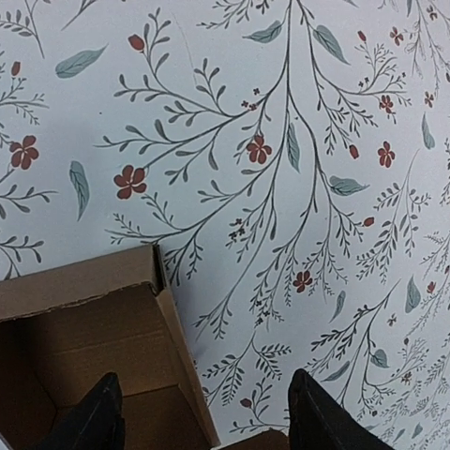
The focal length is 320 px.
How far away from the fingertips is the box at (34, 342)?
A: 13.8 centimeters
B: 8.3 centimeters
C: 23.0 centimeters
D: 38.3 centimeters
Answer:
A
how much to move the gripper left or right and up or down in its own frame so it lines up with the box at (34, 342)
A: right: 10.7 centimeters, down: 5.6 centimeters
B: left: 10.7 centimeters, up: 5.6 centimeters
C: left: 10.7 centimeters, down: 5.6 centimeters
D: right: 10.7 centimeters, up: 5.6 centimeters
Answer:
C
